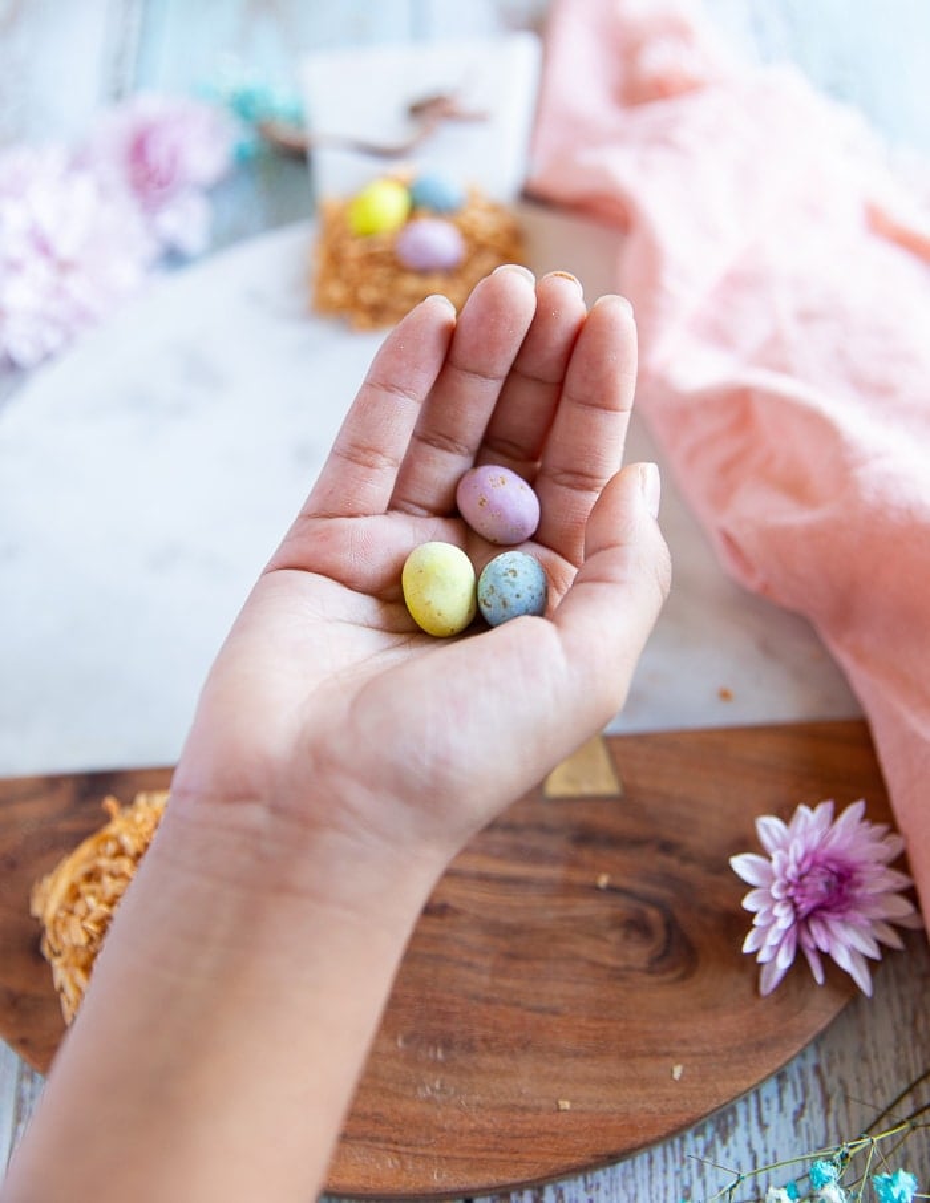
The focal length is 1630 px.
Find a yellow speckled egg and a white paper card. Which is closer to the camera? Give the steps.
Yellow speckled egg: pixel (439, 588), depth: about 40.8 cm
White paper card: pixel (409, 80), depth: about 65.6 cm
Compare the depths: 40.8 < 65.6
Closer to the camera: yellow speckled egg
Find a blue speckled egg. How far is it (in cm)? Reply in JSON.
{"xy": [512, 587], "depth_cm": 41.0}
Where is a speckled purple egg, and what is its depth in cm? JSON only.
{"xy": [497, 503], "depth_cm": 43.1}
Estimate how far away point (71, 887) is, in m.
0.435
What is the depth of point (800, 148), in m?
0.567
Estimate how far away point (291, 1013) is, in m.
0.351
